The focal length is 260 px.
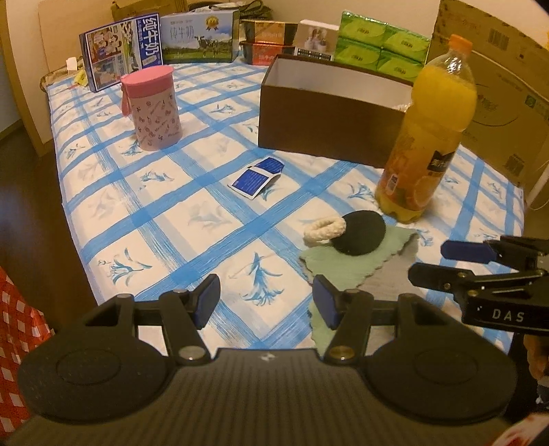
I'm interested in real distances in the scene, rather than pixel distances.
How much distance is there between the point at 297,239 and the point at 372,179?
0.628ft

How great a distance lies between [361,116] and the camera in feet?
1.17

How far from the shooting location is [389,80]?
1.653 feet

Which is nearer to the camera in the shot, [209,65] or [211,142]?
[211,142]

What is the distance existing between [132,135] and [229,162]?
232 mm

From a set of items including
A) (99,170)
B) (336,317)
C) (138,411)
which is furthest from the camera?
(99,170)

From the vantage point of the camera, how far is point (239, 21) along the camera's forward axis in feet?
2.38

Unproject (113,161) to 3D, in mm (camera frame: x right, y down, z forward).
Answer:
(-277, -100, 392)

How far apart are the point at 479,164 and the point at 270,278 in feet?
2.08

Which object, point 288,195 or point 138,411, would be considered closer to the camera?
point 138,411

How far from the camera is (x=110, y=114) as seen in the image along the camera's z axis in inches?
20.13

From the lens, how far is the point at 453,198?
395 millimetres

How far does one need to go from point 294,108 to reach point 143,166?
0.26 metres

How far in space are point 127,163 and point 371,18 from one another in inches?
28.22

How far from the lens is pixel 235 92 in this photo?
0.60 m

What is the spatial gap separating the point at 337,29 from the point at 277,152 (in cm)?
52.3

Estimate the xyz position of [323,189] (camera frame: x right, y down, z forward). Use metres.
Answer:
(0.083, -0.041, 0.376)

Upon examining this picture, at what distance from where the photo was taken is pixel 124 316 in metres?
0.07

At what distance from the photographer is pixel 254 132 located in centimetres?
46.7

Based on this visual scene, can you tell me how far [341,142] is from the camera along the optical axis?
40.1 centimetres

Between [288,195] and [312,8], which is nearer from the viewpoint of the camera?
[288,195]

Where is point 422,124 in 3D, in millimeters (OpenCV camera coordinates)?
(187, -113, 255)

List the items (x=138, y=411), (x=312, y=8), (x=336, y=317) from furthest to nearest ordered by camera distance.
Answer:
1. (x=312, y=8)
2. (x=336, y=317)
3. (x=138, y=411)
